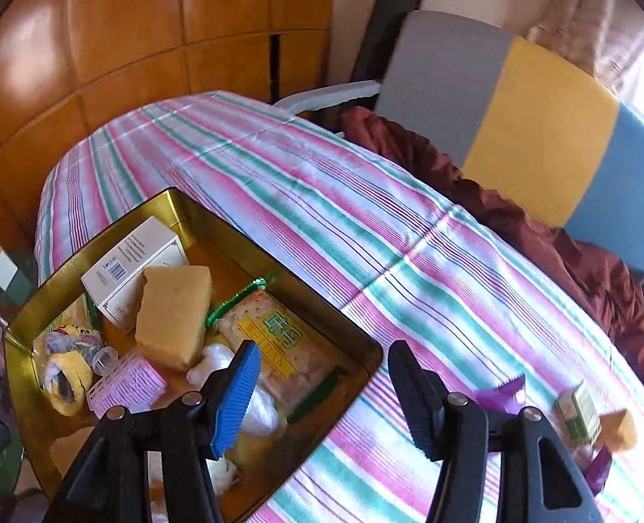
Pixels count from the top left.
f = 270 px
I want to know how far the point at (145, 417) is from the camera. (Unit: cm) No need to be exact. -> Estimated at 6 centimetres.
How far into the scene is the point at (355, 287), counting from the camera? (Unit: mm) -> Approximately 248 millimetres.
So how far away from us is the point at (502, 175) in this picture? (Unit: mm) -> About 666 millimetres from the camera.
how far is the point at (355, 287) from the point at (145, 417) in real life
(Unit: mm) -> Looks like 206 millimetres.
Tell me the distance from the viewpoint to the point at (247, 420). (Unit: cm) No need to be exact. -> Somewhere near 14 centimetres.
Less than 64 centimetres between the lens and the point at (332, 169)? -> Yes
